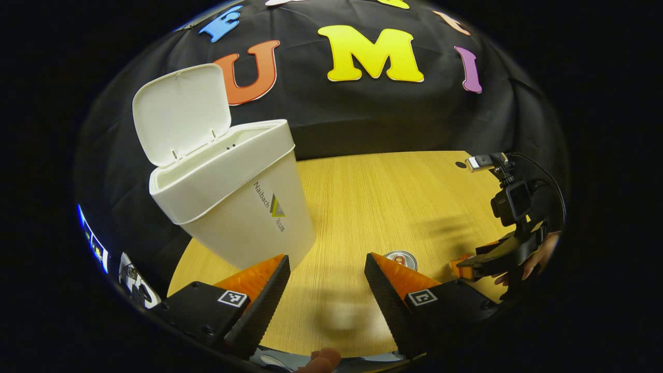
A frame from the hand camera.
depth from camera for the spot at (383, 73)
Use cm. 39.9
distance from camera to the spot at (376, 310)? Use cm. 20.9
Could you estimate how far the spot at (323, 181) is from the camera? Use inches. 21.5
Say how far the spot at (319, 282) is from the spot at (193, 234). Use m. 0.242
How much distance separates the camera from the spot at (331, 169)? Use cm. 59.8
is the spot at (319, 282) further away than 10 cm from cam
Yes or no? Yes.
